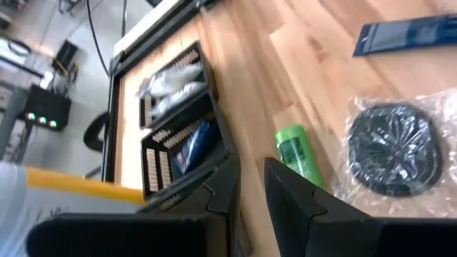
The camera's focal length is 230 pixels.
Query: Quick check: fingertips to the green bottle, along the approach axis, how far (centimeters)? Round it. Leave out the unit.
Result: 16
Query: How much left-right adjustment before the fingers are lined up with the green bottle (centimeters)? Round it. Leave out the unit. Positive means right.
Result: +6
